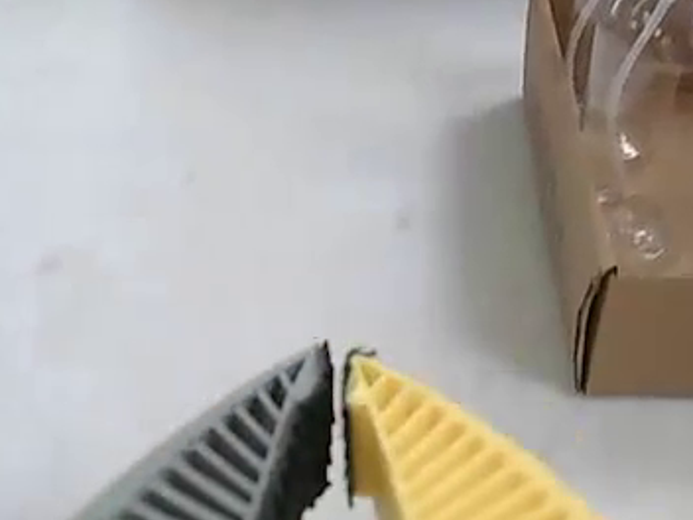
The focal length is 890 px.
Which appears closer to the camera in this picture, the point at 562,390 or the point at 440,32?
the point at 562,390

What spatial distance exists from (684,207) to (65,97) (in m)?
0.270

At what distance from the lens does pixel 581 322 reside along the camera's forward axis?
246 millimetres

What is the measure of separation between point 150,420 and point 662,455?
14.7 cm

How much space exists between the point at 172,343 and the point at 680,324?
0.514ft

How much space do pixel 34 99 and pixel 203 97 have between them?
0.078 m

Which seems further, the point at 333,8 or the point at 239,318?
the point at 333,8

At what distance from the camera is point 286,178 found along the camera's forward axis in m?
0.351

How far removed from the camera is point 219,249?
32.5 cm

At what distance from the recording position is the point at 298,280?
0.310 meters

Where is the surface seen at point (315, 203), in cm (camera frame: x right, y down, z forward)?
(-1.2, -2.1, 33.8)

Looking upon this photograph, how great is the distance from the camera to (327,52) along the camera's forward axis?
0.414 m

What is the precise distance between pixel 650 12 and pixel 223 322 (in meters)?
0.165

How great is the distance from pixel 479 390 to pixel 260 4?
10.25 inches

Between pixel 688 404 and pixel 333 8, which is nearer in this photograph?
pixel 688 404

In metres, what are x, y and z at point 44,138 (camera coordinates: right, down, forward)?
(-0.128, -0.052, 0.383)

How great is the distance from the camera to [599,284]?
23.3 centimetres

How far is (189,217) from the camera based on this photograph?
338mm

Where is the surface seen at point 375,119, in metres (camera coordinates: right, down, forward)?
(0.012, -0.060, 0.373)

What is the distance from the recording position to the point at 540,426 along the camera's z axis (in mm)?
260

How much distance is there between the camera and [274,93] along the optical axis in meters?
0.392
